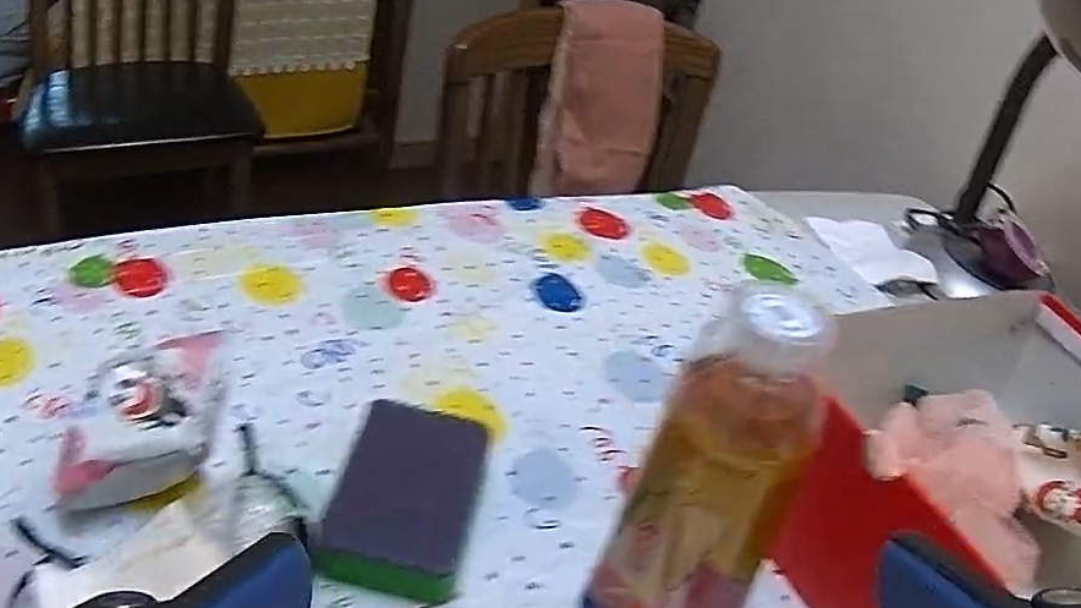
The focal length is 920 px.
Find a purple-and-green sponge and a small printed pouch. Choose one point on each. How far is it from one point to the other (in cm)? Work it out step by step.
Purple-and-green sponge: pixel (401, 500), depth ≈ 41.8 cm
Small printed pouch: pixel (133, 437), depth ≈ 39.4 cm
Difference in the image plane ≈ 13.2 cm
Depth difference = 41.8 − 39.4 = 2.4 cm
Distance = √(difference in the image plane² + depth difference²) = √(13.2² + 2.4²) = 13.4 cm
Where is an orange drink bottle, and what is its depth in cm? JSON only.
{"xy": [709, 487], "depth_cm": 34.4}
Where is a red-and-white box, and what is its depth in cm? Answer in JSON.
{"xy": [832, 524], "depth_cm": 42.9}
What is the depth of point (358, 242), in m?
0.636
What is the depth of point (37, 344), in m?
0.473
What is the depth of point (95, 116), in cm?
138.4
